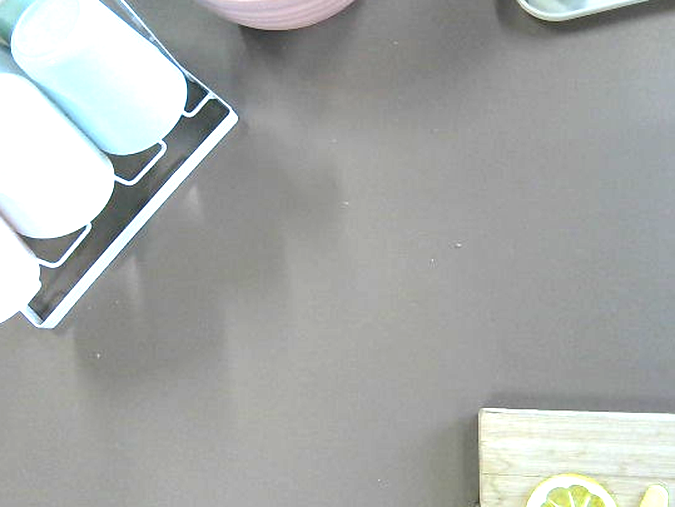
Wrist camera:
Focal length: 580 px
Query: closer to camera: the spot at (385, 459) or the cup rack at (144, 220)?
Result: spot at (385, 459)
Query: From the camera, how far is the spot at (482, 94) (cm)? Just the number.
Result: 44.5
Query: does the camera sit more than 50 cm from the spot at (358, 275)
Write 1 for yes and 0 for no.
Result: 0
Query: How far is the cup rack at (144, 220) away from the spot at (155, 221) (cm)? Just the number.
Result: 0.8
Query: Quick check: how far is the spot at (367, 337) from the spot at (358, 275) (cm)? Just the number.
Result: 4.7
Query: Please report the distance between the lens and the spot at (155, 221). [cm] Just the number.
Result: 47.1
